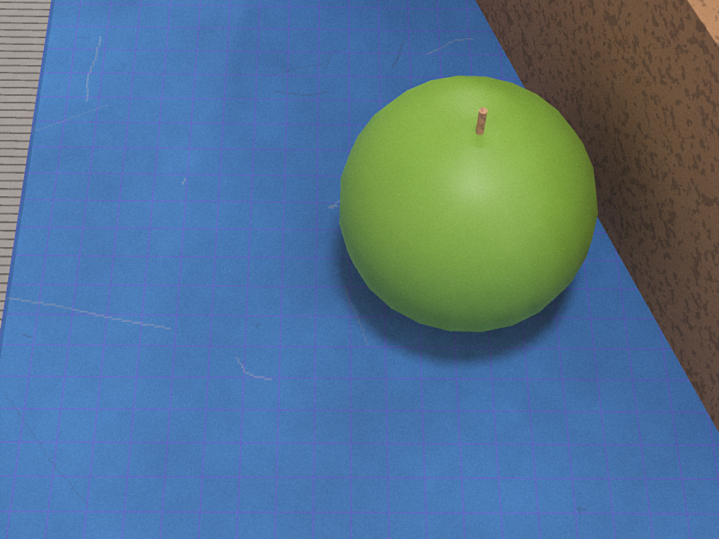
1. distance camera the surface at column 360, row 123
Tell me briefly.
Close to 19.6 in.
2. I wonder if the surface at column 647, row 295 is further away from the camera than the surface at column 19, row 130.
no
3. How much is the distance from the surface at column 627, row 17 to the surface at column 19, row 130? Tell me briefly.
Roughly 49.6 in.
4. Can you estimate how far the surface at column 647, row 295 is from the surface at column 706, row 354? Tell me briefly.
Around 1.5 in, point to point.
